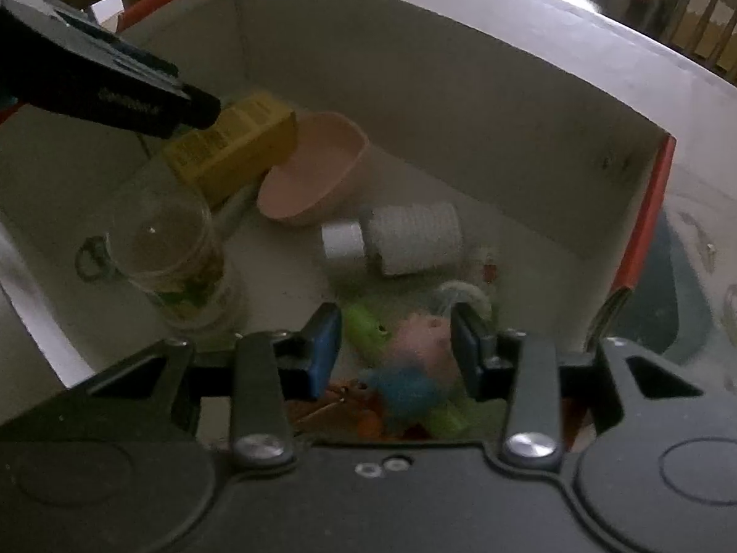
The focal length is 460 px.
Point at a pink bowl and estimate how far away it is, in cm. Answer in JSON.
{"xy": [316, 177], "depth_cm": 25.5}
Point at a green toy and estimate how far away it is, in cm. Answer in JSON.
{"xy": [367, 329], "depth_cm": 21.0}
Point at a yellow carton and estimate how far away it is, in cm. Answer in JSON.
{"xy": [235, 147], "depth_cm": 23.2}
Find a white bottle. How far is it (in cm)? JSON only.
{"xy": [401, 242], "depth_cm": 21.3}
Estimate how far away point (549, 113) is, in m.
0.210
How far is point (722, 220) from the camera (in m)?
0.287
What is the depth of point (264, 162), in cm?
25.5
